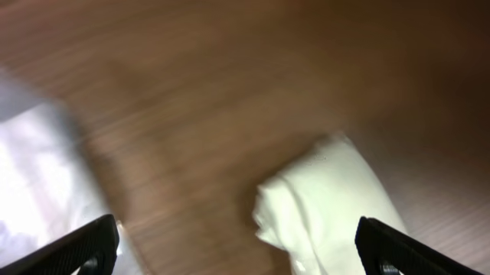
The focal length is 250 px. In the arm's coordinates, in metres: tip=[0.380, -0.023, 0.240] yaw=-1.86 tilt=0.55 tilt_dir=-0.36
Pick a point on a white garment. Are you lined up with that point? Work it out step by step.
White garment: at (315, 199)
Where the gripper would land: (236, 184)
Gap right in the image: about 0.099 m
Gap up in the image: about -0.017 m
Image right, in the arm's axes = (cos(yaw), sin(yaw)) = (cos(-1.86), sin(-1.86)) = (-0.285, -0.958)
Image up, in the arm's axes = (-sin(yaw), cos(yaw)) = (0.958, -0.285)
Move = gap right * image right + gap up * image up = 0.099 * (-0.285, -0.958) + (-0.017) * (0.958, -0.285) = (-0.045, -0.090) m
Target = tip + move = (0.380, -0.023) + (-0.045, -0.090) = (0.335, -0.113) m
Distance to move = sqrt((-0.045)^2 + (-0.090)^2) = 0.101 m
Lined up (within 0.02 m)? 0.101 >= 0.02, so no
